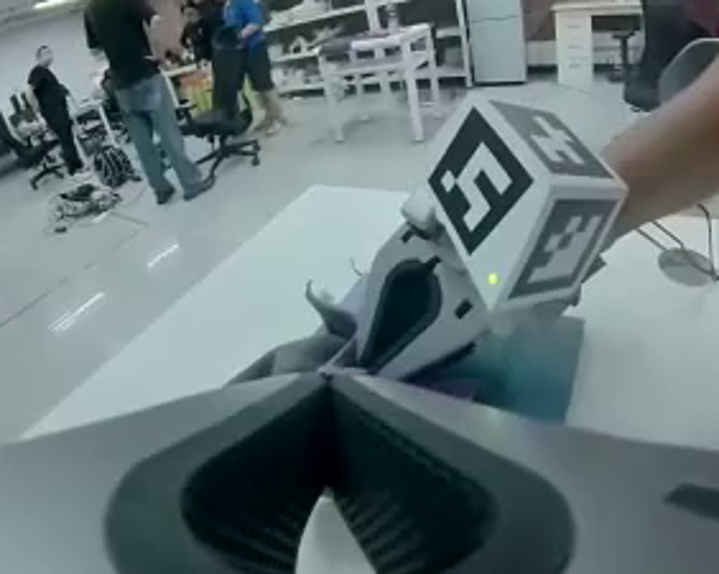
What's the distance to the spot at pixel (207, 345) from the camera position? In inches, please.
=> About 14.6 inches.
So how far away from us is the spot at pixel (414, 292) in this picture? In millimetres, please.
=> About 270 millimetres.
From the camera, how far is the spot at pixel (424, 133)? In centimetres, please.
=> About 278.3 centimetres.
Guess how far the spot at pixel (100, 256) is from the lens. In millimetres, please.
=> About 2221 millimetres.
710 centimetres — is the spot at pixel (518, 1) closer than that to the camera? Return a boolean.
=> True
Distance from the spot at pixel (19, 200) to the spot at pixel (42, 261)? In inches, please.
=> About 92.7 inches.
